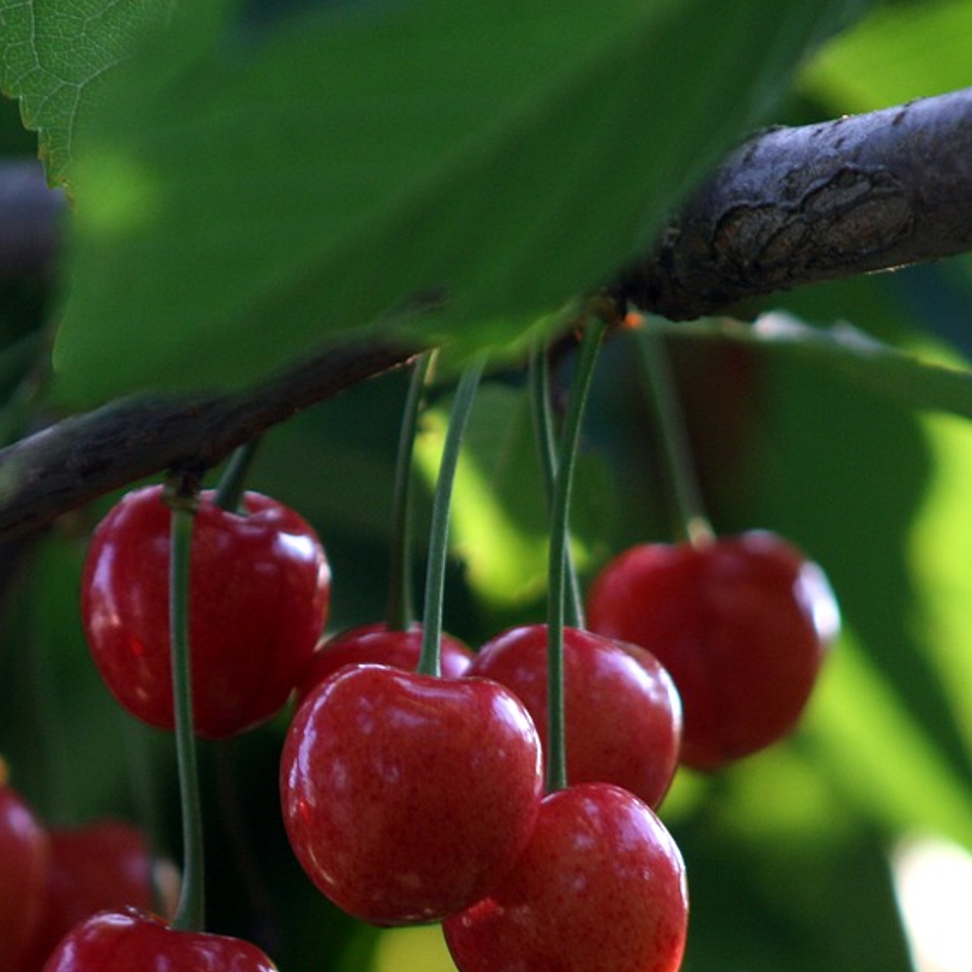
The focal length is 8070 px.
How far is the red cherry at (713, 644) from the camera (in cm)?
70.6
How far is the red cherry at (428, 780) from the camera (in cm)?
64.3
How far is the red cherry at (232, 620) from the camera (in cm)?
66.6
